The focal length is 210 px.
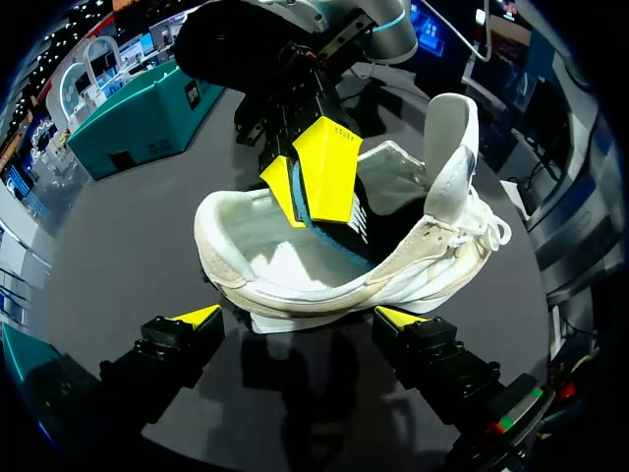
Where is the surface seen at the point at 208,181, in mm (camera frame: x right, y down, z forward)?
(-135, -73, 260)

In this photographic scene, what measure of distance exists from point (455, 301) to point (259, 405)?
0.721ft

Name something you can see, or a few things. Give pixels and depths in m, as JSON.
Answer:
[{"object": "dark insole", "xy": [356, 224], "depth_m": 0.102}]

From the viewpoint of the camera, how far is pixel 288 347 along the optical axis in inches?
6.33

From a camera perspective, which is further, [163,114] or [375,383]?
[163,114]

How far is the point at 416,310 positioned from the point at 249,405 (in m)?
0.174

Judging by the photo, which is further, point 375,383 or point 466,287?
point 466,287

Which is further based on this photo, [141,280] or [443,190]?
[141,280]

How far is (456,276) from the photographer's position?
0.445 feet

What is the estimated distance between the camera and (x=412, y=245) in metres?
0.091

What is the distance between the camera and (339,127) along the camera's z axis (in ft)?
0.255

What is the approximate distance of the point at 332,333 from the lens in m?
0.167

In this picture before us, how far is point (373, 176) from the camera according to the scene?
12.8 centimetres

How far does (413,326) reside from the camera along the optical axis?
7.2 centimetres

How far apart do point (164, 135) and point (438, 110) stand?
372 millimetres

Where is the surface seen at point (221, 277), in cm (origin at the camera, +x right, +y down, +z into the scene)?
(-4.2, 2.2, 9.6)

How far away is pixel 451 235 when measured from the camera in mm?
97

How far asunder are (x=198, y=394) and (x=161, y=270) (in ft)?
0.462
